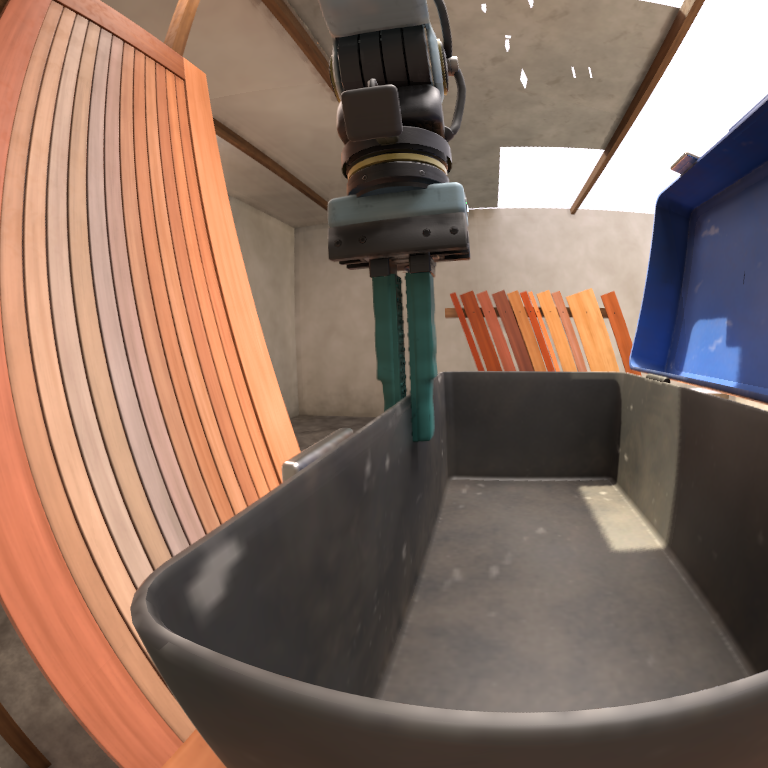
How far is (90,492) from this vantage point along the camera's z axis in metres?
0.40

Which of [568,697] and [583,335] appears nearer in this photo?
[568,697]

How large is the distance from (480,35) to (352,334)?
3823mm

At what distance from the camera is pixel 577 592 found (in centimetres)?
19.3

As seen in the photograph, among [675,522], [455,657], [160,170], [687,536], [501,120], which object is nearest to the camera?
[455,657]

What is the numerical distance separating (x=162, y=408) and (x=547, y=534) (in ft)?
1.95

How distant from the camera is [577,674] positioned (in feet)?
0.42

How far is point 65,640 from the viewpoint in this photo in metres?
0.27

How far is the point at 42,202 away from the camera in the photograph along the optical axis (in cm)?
38.6

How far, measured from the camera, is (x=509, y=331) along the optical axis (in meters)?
1.84

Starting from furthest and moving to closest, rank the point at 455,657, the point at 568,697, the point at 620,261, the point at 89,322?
the point at 620,261 → the point at 89,322 → the point at 455,657 → the point at 568,697

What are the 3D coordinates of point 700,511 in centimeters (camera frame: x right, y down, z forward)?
(20.6, 8.3, 18.2)

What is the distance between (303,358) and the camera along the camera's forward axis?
16.826 ft

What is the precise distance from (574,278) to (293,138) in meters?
3.44

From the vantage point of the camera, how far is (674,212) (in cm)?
32.2

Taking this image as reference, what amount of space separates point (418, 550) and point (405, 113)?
0.886 ft

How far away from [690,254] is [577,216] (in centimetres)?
460.5

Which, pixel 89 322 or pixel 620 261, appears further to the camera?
pixel 620 261

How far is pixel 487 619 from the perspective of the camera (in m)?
0.18

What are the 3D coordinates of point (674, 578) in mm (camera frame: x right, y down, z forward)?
(192, 128, 181)

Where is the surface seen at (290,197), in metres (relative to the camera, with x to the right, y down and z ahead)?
(-1.022, -2.039, 3.798)

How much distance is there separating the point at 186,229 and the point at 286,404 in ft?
14.06

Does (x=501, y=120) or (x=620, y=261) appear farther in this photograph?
(x=620, y=261)
